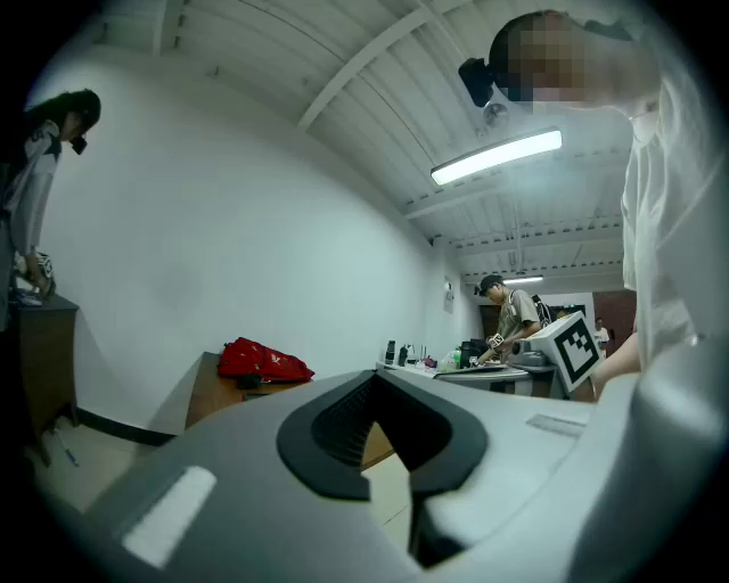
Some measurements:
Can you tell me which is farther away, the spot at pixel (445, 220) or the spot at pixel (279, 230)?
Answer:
spot at pixel (445, 220)
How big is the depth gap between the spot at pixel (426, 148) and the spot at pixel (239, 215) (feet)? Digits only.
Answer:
1.6
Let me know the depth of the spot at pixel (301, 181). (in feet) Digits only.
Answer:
4.1
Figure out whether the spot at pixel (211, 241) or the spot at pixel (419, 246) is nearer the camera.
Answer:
spot at pixel (211, 241)
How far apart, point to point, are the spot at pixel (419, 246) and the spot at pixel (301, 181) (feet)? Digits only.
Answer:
6.4
